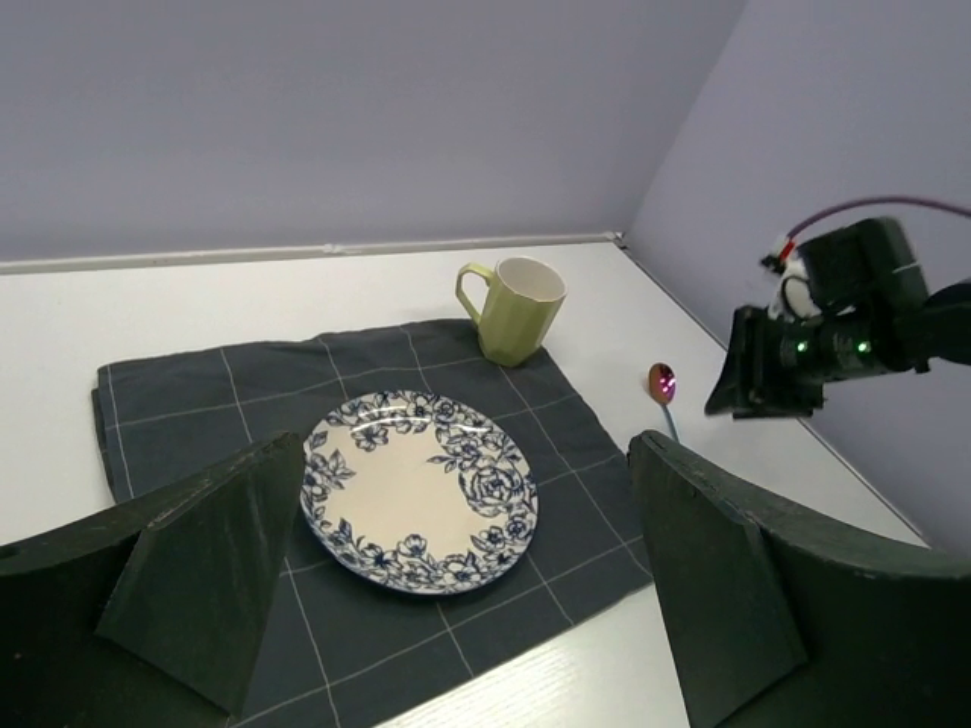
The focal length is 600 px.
So how far away from us is the yellow-green mug seen at <527, 291> in this picture?
26.3 inches.

To pick up the yellow-green mug seen at <527, 291>, how wide is it across?
4.2 inches.

Who is nearer to the camera, the spoon seen at <662, 382> or the plate seen at <419, 492>?
The plate.

